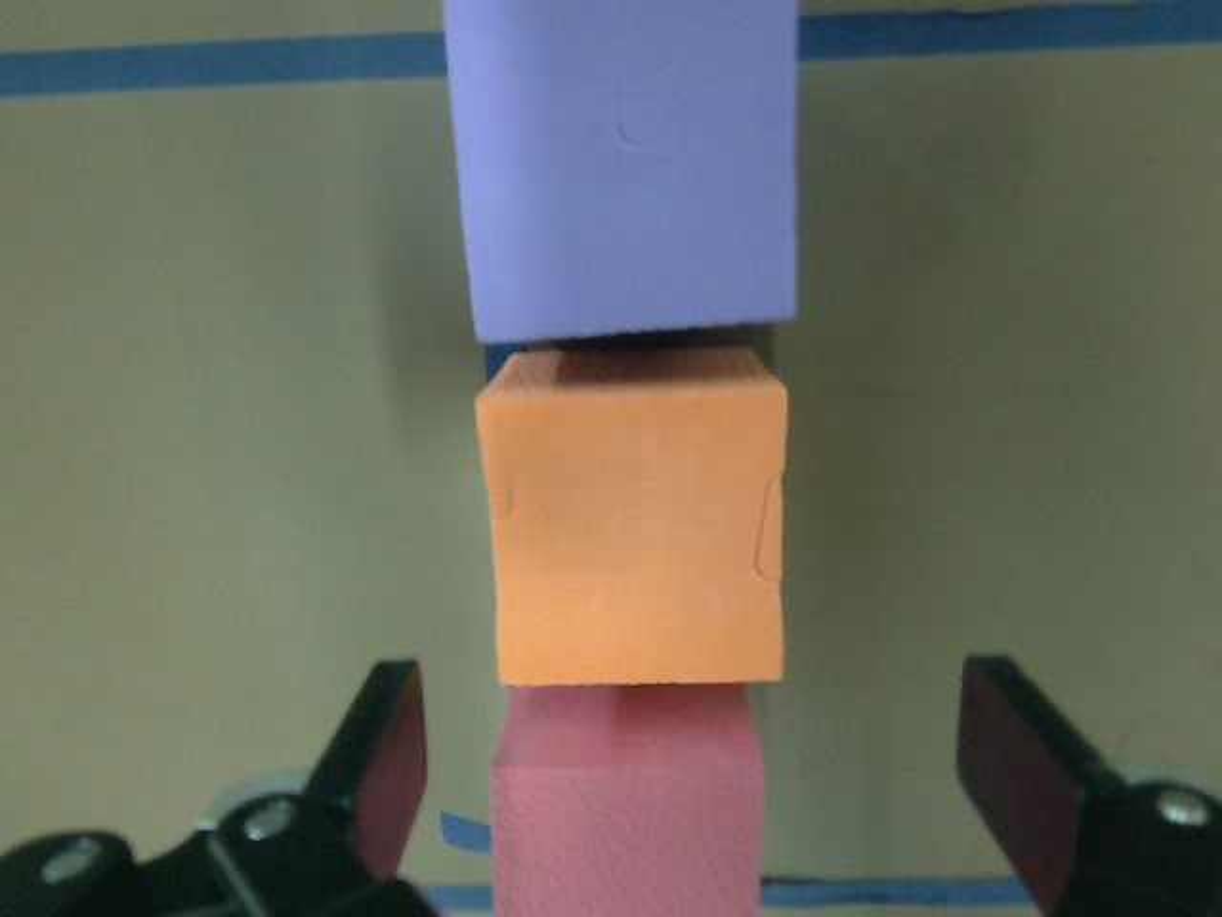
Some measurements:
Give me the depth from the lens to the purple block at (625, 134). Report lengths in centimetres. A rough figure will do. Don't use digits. Fifteen centimetres
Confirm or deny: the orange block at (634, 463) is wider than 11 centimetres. No
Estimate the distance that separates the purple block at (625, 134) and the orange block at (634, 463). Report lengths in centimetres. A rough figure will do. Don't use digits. Six centimetres
